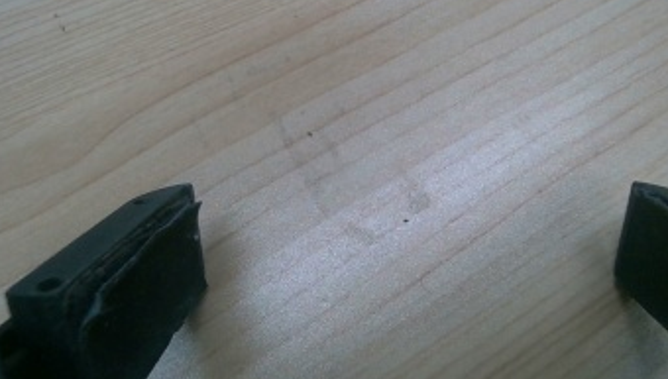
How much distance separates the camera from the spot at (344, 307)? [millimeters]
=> ~96 millimeters.
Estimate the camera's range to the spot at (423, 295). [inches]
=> ~3.8 inches.
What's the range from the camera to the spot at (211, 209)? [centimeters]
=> ~10.7 centimeters.
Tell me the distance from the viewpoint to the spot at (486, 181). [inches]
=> ~4.1 inches.
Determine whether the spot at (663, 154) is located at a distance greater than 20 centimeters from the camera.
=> No.
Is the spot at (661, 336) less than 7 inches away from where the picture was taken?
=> Yes.
